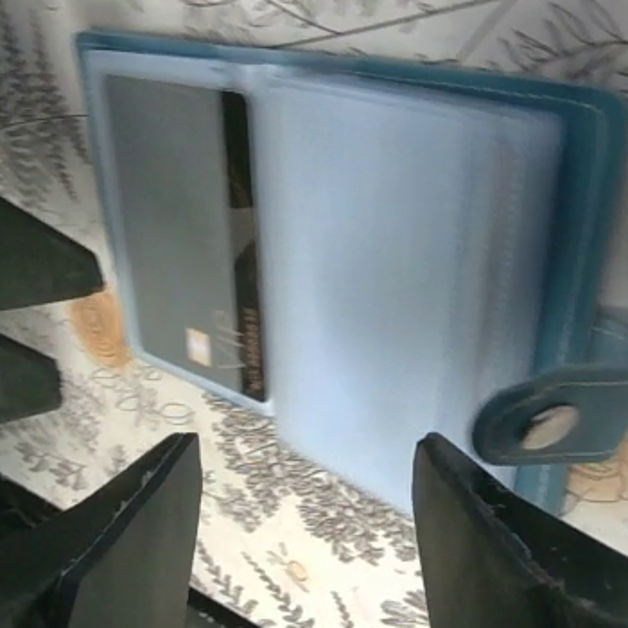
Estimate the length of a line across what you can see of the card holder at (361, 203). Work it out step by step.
Real span ≈ 9.8 cm
Edge pixels: (344, 477), (384, 59)
Apparent span = √((384 - 344)² + (477 - 59)²) = 420 px
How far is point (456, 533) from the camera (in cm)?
10.4
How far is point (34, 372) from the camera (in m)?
0.168
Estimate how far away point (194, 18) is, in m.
0.193
